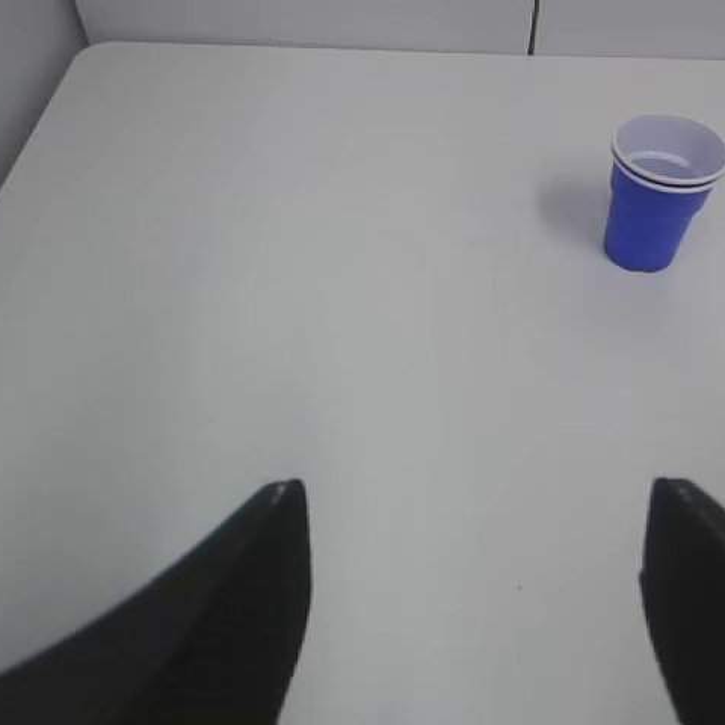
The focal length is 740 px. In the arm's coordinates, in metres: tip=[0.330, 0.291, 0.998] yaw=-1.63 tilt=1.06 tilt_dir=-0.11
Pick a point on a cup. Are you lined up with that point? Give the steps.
Cup: pixel (671, 159)
Going straight down, the gripper lands: below the picture
Error right in the picture ≈ 0.153 m
Error up in the picture ≈ 0.365 m
Picture right, in the arm's axes = (cos(yaw), sin(yaw)) = (cos(-1.63), sin(-1.63)) = (-0.059, -0.998)
Picture up, in the arm's axes = (-sin(yaw), cos(yaw)) = (0.998, -0.059)
Move = error right × picture right + error up × picture up = 0.153 × (-0.059, -0.998) + 0.365 × (0.998, -0.059) = (0.355, -0.174) m
Goal = tip + move = (0.330, 0.291) + (0.355, -0.174) = (0.685, 0.117) m
Distance to move = √(0.355² + (-0.174)²) = 0.395 m
Lined up (within 0.02 m)? 0.395 ≥ 0.02, so no
